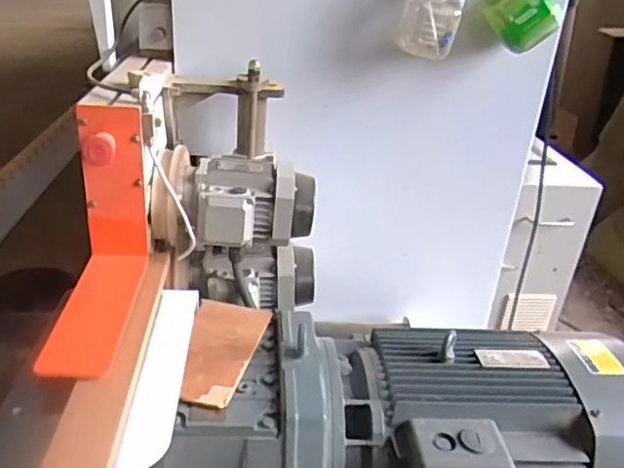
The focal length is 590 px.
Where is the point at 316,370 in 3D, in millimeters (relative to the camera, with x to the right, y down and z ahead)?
(4, 162, 699)

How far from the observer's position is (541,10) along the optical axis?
2.967 ft

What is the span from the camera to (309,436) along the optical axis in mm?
629

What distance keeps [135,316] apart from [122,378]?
4.21 inches

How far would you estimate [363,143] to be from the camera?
1.16 m

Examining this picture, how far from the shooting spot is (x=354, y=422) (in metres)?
0.67

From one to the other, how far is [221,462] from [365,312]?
724 mm

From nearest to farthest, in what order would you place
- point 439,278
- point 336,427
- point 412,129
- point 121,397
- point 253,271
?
point 121,397 < point 336,427 < point 253,271 < point 412,129 < point 439,278

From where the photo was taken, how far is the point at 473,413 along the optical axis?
2.256 feet

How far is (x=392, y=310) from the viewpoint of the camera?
4.284 ft

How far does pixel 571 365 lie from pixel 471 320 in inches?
20.22

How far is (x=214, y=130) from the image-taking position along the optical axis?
3.411ft

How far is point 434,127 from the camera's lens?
1.12 meters

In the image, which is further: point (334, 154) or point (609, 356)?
point (334, 154)

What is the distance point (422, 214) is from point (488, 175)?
0.15 metres

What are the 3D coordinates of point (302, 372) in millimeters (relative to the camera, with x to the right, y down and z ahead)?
(-12, 164, 688)

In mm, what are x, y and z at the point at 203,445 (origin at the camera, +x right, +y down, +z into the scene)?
(-117, 225, 615)

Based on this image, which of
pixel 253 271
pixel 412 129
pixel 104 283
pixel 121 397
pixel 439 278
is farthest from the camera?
pixel 439 278

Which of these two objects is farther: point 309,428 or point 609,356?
point 609,356

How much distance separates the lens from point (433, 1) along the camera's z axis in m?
0.89

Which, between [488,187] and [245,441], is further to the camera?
[488,187]

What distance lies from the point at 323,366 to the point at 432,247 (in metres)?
0.59

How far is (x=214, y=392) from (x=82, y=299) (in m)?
0.20
